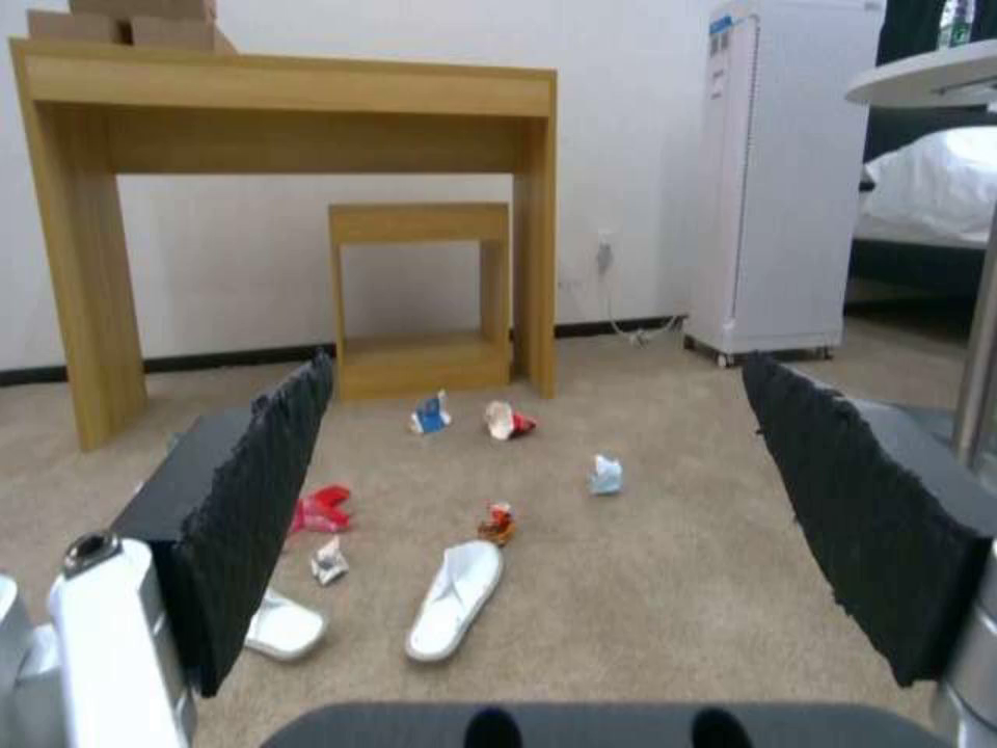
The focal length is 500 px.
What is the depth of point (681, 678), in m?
0.722
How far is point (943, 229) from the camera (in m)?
2.105
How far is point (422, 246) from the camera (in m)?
2.090
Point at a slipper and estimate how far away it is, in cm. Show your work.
Position in the image: (454, 600)
Opposite edges: (429, 662), (483, 541)
Span in pixels = sqrt((483 - 429)^2 + (662 - 541)^2) = 133 px
Real span ≈ 23.0 cm
Distance = focal length * real span / span in pixels = 500 * 23.0 / 133 = 86.5 cm
